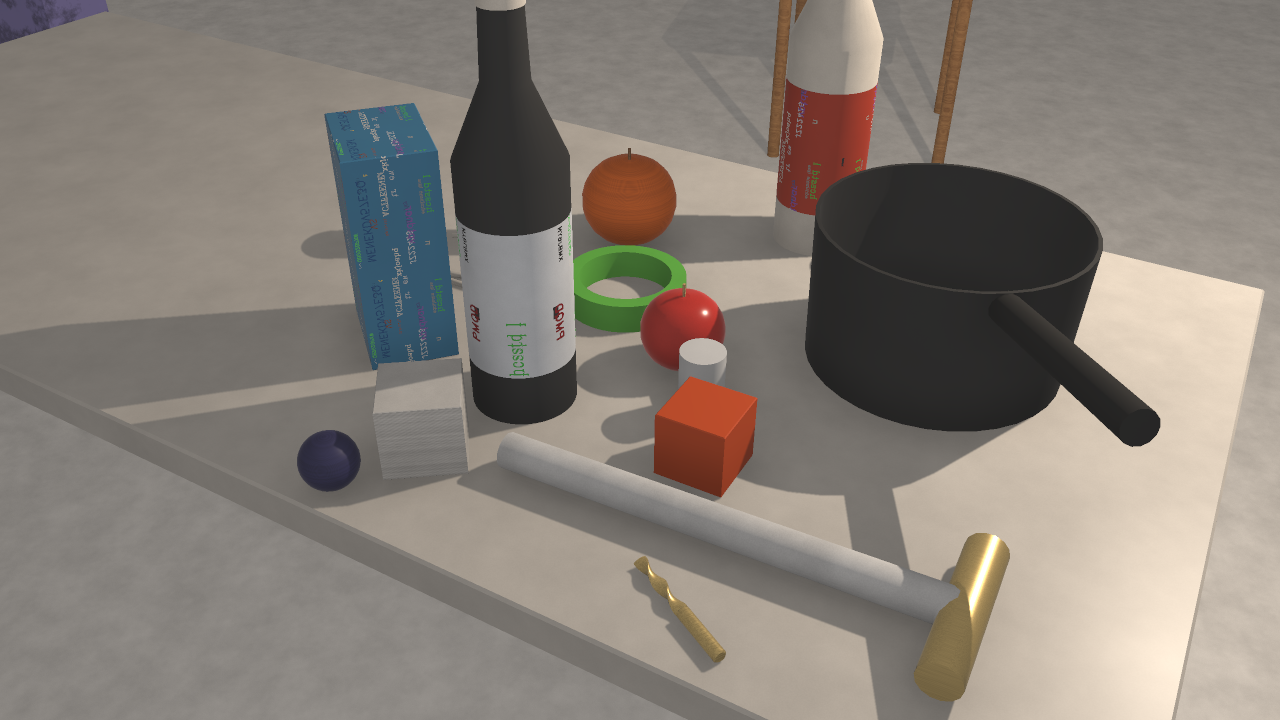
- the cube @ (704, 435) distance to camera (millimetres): 691
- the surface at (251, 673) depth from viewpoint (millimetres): 1345
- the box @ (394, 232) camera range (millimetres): 770
